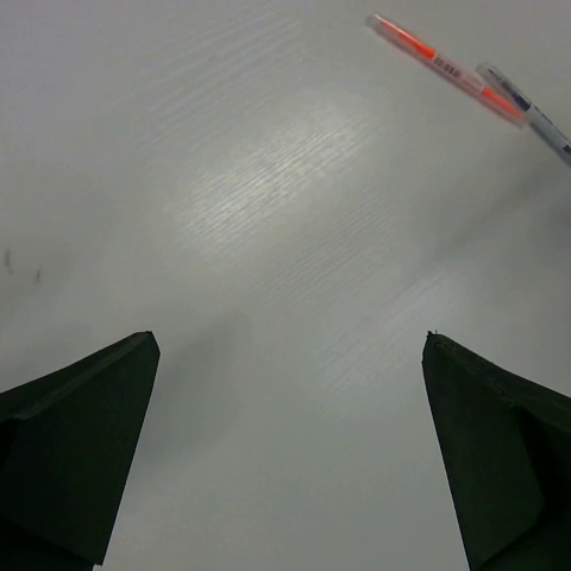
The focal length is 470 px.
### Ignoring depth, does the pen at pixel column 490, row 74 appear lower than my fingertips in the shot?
No.

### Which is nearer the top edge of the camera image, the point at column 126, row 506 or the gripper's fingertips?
The gripper's fingertips are closer to the top edge than the point at column 126, row 506.

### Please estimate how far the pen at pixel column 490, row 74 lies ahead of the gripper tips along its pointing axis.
27.2 cm more.

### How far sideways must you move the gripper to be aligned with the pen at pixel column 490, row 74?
Looks like 15.1 cm to the right.

